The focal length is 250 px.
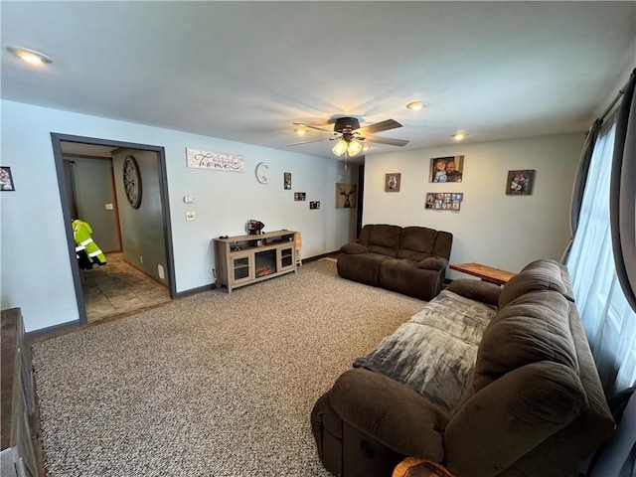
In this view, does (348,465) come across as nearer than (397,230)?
Yes

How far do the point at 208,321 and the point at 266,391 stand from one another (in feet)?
4.48

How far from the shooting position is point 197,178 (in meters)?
3.61

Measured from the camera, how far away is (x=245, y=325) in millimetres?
2873

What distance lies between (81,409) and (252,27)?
266 cm

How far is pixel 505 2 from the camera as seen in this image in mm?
1072

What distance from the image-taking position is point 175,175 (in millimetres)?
3402

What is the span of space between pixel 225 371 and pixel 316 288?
207 centimetres

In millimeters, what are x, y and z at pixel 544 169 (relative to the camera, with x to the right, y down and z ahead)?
(3080, -941, 3412)

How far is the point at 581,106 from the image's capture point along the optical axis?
227cm

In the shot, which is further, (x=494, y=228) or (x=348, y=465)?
(x=494, y=228)

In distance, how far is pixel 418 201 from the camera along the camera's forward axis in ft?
15.0

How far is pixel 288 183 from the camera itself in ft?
16.1

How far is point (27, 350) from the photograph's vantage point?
6.66ft

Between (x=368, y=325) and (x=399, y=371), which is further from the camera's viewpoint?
(x=368, y=325)

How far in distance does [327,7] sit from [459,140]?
338 cm

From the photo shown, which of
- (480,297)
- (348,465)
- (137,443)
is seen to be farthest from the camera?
(480,297)

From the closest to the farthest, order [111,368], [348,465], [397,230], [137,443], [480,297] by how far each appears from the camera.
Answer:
[348,465] < [137,443] < [111,368] < [480,297] < [397,230]

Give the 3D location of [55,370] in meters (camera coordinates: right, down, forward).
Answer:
(-2.22, 1.11, 2.12)

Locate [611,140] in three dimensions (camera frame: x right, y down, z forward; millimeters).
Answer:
(2379, -793, 2029)

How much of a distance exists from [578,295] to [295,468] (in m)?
2.74

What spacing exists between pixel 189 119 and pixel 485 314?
3.63 meters

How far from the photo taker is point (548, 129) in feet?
10.0
